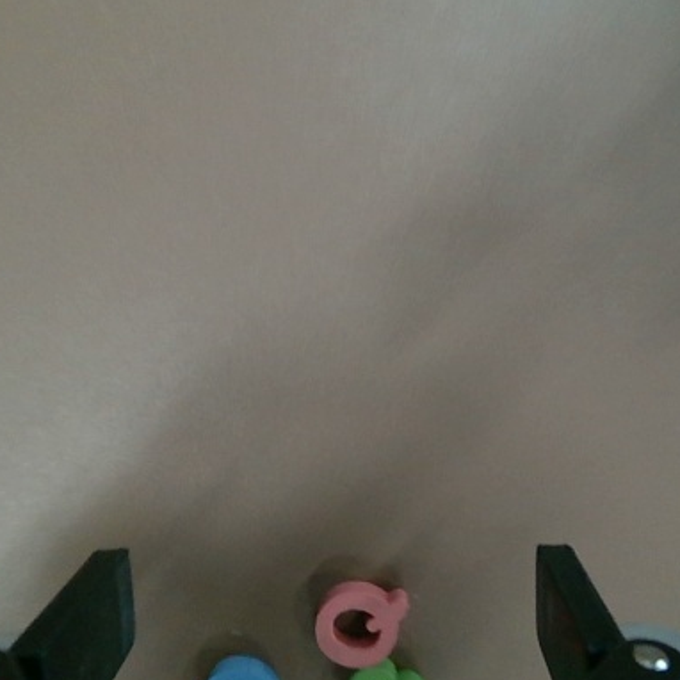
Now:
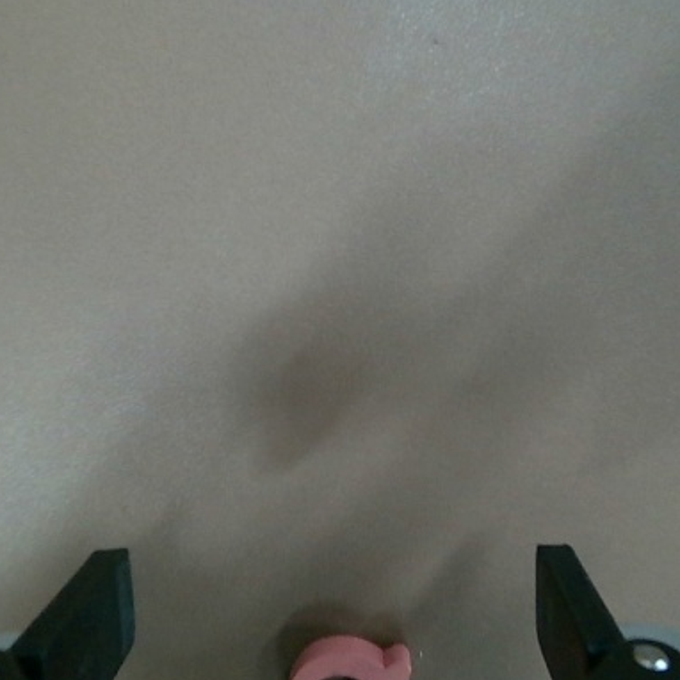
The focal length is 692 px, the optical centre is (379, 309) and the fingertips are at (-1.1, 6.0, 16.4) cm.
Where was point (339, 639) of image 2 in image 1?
[354, 583]
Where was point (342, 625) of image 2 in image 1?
[358, 572]
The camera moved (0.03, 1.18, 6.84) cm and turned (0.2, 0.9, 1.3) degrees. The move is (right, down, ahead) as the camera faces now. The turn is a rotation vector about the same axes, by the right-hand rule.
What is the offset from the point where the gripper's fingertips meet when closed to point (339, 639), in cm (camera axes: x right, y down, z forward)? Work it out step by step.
Same point in image 1: (354, 583)
Lens distortion: small
With the camera's turn undone = (354, 583) rotated by (-0.2, -0.9, -1.3) degrees = (349, 587)
Disparity in y = 587 - 639 = -52 px
Pixels from centre = 587 - 309 = 278 px
Depth = (focal length * move down - pixels from centre * move ahead) / disparity = (692 * 1.18 - 278 * 6.84) / (-52) = (816.56 - 1901.52) / (-52) = -1084.96 / (-52) = 20.9 cm
Right of the camera = (x - centre x) * depth / focal length = (339 - 379) * 20.9 / 692 = -1.2 cm
Down from the camera = (y - centre y) * depth / focal length = (639 - 309) * 20.9 / 692 = 10.0 cm
From the fingertips = (right, down, depth) - fingertips = (-1.2, 10.0, 20.9) - (-1.1, 6.0, 16.4) = (-0.1, 4.0, 4.5) cm
Between the fingers? no
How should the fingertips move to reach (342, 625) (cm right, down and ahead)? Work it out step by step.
Same point in image 1: (358, 572)
Lens distortion: small
With the camera's turn undone = (358, 572) rotated by (-0.2, -0.9, -1.3) degrees = (353, 575)
Disparity in y = 575 - 625 = -50 px
Pixels from centre = 575 - 309 = 266 px
Depth = (focal length * move down - pixels from centre * move ahead) / disparity = (692 * 1.18 - 266 * 6.84) / (-50) = (816.56 - 1819.44) / (-50) = -1002.88 / (-50) = 20.1 cm
Right of the camera = (x - centre x) * depth / focal length = (342 - 379) * 20.1 / 692 = -1.1 cm
Down from the camera = (y - centre y) * depth / focal length = (625 - 309) * 20.1 / 692 = 9.2 cm
From the fingertips = (right, down, depth) - fingertips = (-1.1, 9.2, 20.1) - (-1.1, 6.0, 16.4) = (0.0, 3.2, 3.7) cm
Between the fingers? no
